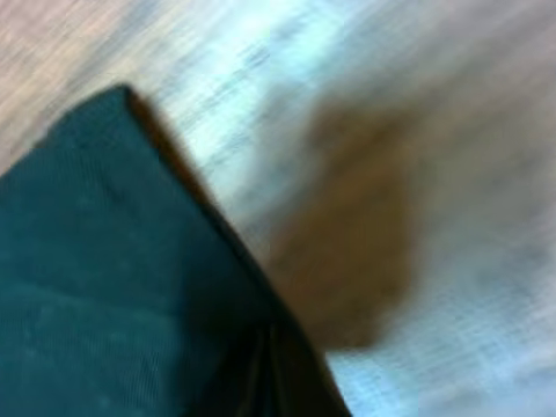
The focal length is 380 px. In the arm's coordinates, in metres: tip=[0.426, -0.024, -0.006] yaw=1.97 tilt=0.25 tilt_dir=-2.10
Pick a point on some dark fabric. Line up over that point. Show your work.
Dark fabric: pixel (86, 293)
Where the gripper would land: (268, 336)
Error right in the image: about -0.052 m
Error up in the image: about 0.008 m
Image right, in the arm's axes = (cos(yaw), sin(yaw)) = (cos(1.97), sin(1.97)) = (-0.389, 0.921)
Image up, in the arm's axes = (-sin(yaw), cos(yaw)) = (-0.921, -0.389)
Move = error right * image right + error up * image up = -0.052 * (-0.389, 0.921) + 0.008 * (-0.921, -0.389) = (0.013, -0.051) m
New position = tip + move = (0.426, -0.024) + (0.013, -0.051) = (0.439, -0.075) m
Distance to move = sqrt(0.013^2 + (-0.051)^2) = 0.053 m
Lined up to begin with (within 0.02 m)? 0.053 >= 0.02, so no
